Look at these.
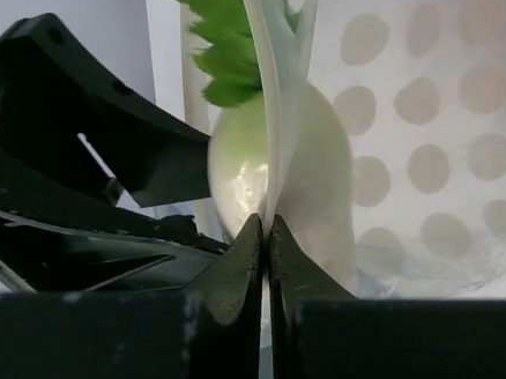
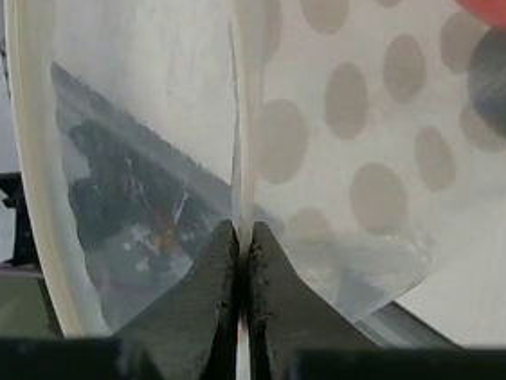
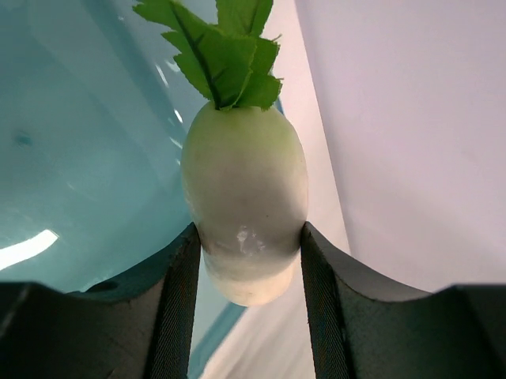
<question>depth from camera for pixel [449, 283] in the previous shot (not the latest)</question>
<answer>17.1 inches.</answer>
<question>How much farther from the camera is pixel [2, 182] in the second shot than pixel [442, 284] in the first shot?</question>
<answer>8.5 inches.</answer>
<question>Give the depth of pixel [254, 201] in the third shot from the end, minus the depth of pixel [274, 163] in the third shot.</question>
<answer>1.4 inches.</answer>
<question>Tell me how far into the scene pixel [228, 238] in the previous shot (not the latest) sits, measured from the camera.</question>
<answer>5.1 inches.</answer>
